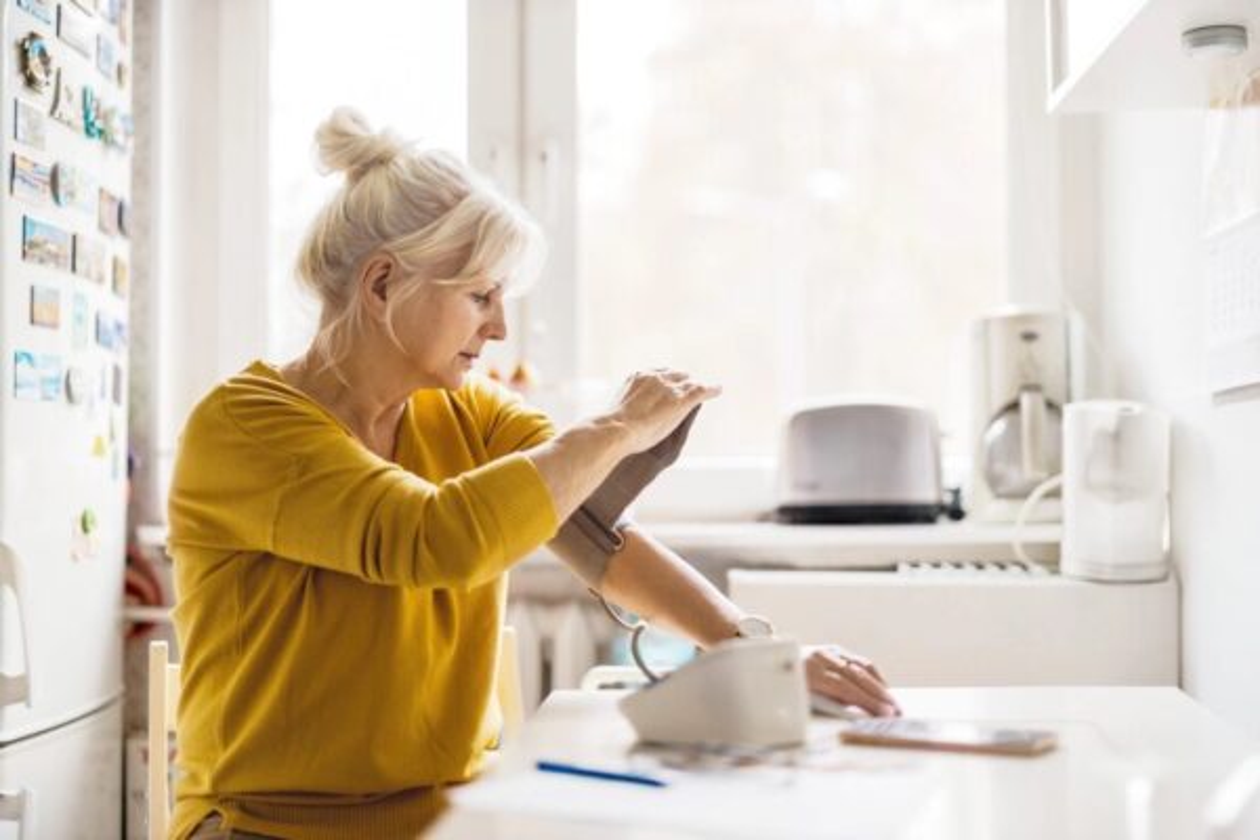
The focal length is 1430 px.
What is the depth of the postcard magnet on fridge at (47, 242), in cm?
199.8
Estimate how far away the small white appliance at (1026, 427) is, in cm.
231.1
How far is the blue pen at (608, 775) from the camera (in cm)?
96.2
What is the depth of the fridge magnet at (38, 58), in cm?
196.0
